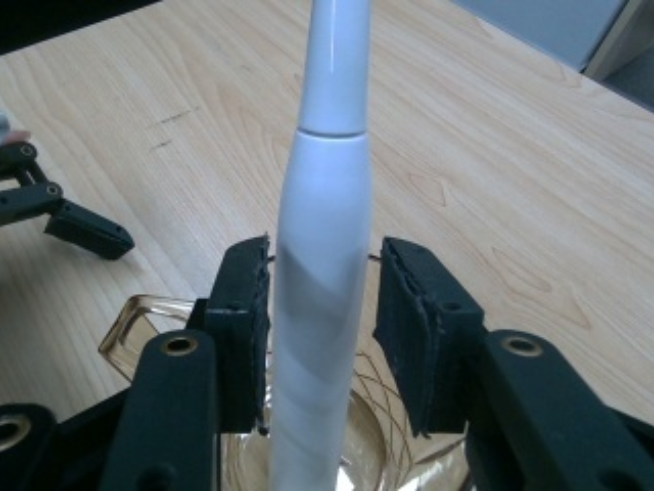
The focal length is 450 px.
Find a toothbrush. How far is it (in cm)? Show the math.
Position in the image: (321, 236)
Edge pixels: (276, 241), (366, 249)
Size in pixels = √((366 − 276)² + (249 − 241)²) = 90 px
Real size ≈ 1.9 cm
Depth = focal length × real size ÷ size in pixels = 450 × 1.9 ÷ 90 = 9.5 cm
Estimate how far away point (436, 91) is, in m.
0.331
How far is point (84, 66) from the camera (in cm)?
34.6
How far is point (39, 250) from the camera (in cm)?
25.4
